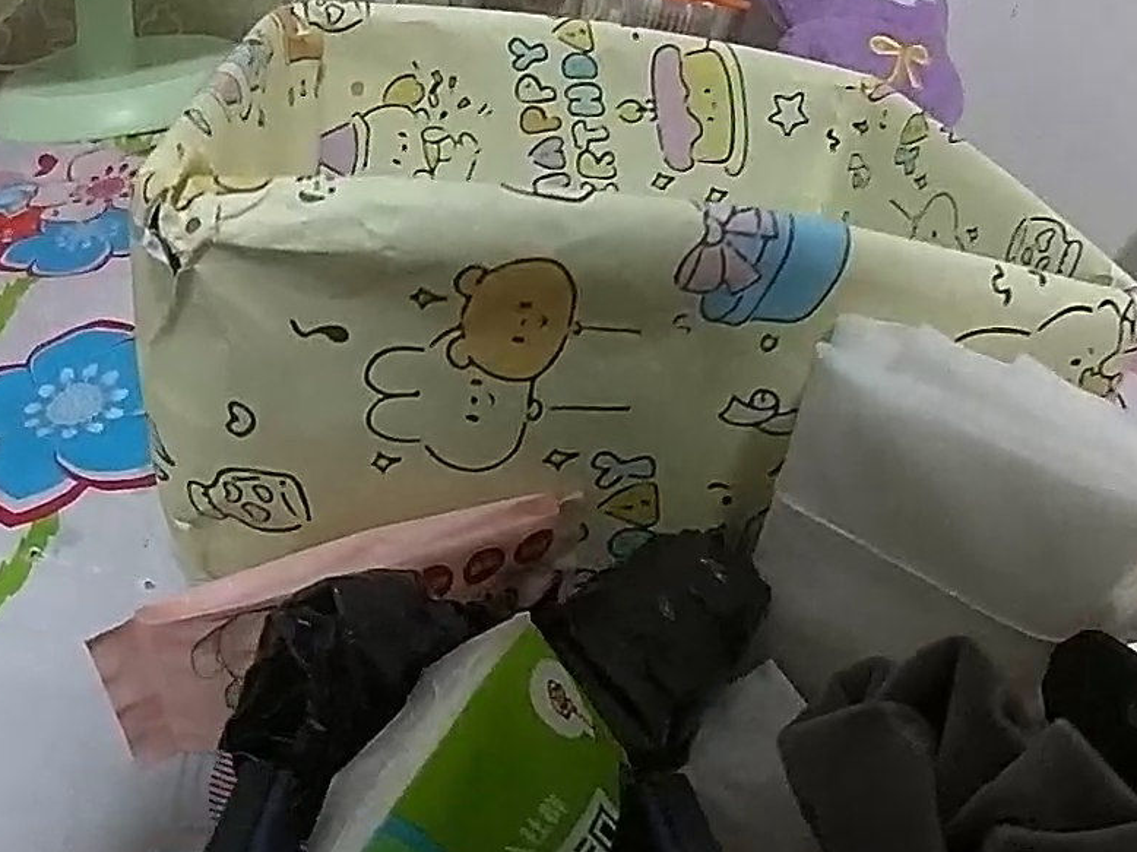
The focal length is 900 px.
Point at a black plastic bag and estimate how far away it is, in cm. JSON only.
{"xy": [655, 602], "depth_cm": 14.9}
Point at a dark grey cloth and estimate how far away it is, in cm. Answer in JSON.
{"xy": [962, 792], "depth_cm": 9.0}
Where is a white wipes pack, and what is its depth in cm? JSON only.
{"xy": [962, 471], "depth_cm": 11.8}
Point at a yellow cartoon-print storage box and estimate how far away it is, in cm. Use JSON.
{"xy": [553, 295], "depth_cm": 13.4}
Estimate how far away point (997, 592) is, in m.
0.12
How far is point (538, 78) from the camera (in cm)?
24.3
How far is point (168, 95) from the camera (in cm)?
42.9
